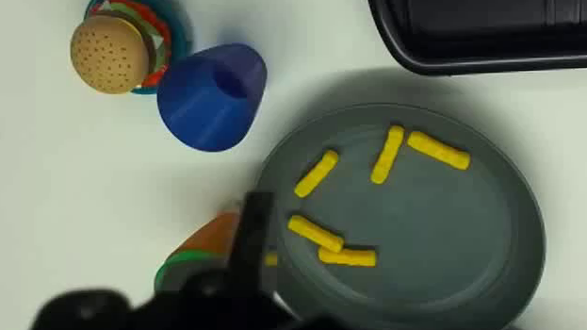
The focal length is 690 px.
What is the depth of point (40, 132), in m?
0.675
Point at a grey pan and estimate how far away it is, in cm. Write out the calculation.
Location: (435, 228)
Endpoints: (264, 167), (536, 289)
Span in the image = √((536 - 264)² + (289 - 167)²) = 298 px
Physical span ≈ 25.0 cm
Depth = focal length · physical span / span in the image = 690 · 25.0 / 298 = 57.9 cm
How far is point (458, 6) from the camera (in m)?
0.526
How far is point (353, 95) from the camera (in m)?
0.580
